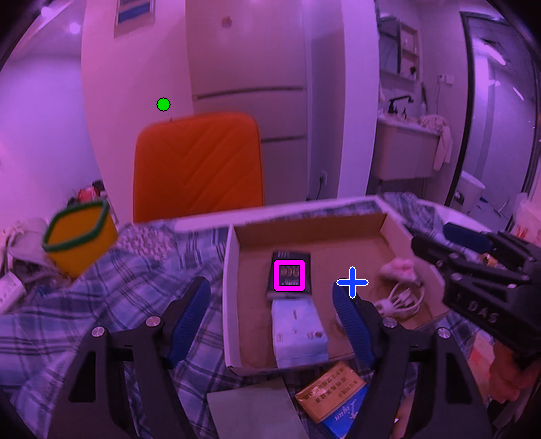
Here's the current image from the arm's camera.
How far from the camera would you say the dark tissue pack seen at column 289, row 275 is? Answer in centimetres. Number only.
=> 22.6
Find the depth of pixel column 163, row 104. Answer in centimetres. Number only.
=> 106.4
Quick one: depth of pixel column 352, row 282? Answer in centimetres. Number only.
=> 23.7
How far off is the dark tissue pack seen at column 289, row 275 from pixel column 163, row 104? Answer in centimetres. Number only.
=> 139.1
